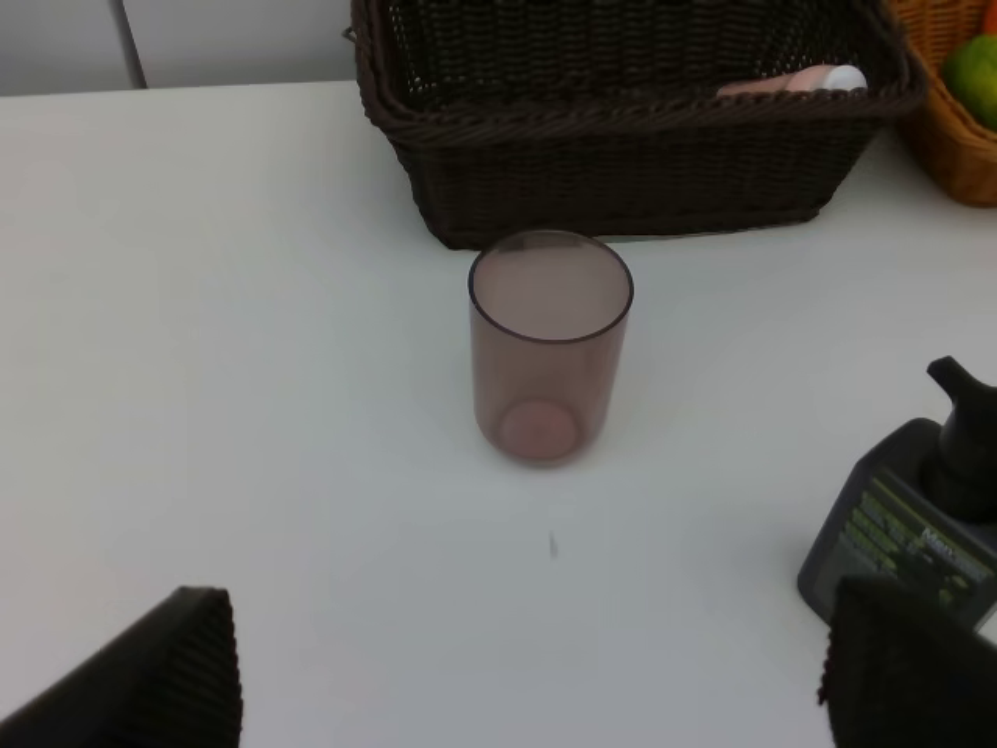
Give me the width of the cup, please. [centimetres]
6.6 centimetres
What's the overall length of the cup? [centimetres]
11.0 centimetres
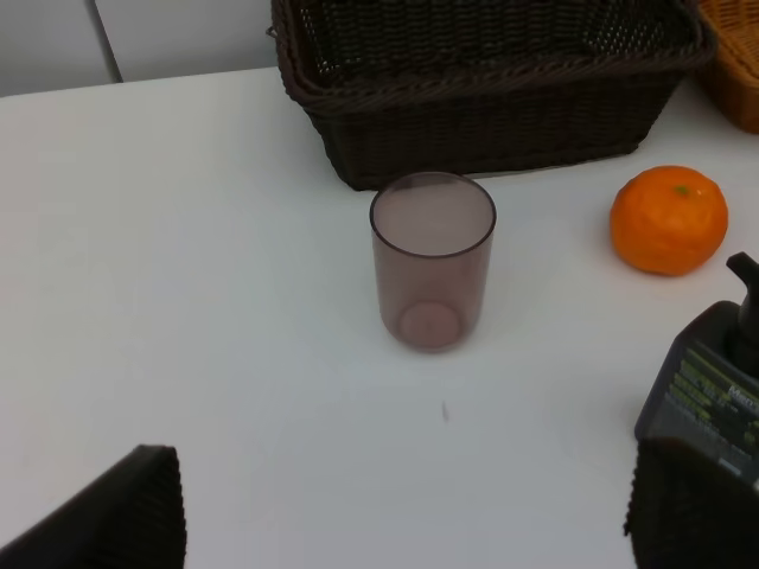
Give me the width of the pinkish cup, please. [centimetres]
6.4 centimetres
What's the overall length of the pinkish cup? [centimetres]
11.2 centimetres
